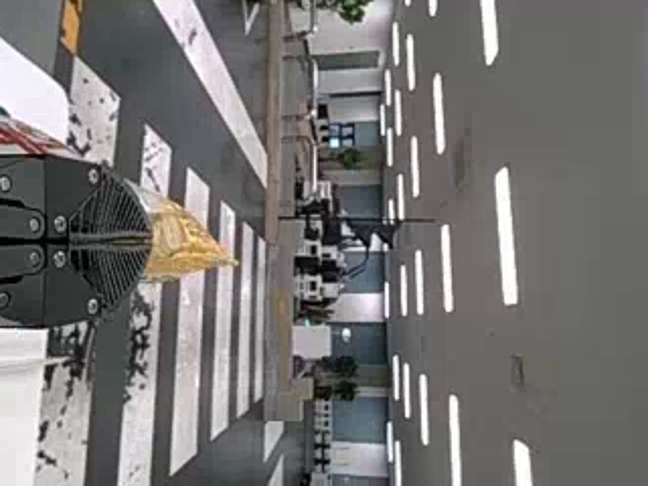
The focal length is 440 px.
What's the depth of the point at column 122, row 375 in this frame?
Answer: around 2.31 m
what's the real distance the point at column 513, row 448 to the point at column 458, row 77
Answer: around 4.55 m
Find how much deeper the point at column 385, row 65 is than the point at column 258, row 63 in this image.
Answer: around 8.26 m
Compute the depth of the point at column 280, row 268 in camera coordinates.
Answer: around 7.36 m
Which is farther out, the point at column 513, row 448 or the point at column 578, row 120?
Answer: the point at column 513, row 448
The point at column 458, row 77 — depth?
Answer: around 6.09 m
